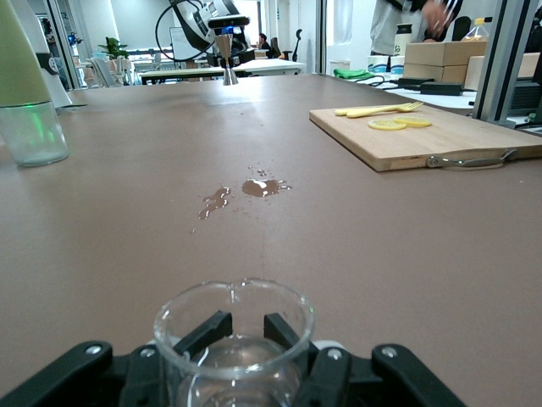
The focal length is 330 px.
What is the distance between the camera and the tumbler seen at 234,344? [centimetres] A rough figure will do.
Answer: Estimated at 14 centimetres.
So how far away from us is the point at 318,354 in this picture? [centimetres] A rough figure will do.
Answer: Roughly 11 centimetres.
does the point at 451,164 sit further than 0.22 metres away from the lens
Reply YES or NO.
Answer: YES.
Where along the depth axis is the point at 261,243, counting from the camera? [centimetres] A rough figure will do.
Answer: The depth is 25 centimetres.
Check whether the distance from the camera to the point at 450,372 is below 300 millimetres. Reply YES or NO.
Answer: YES.
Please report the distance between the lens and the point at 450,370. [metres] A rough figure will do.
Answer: Depth: 0.15 metres.
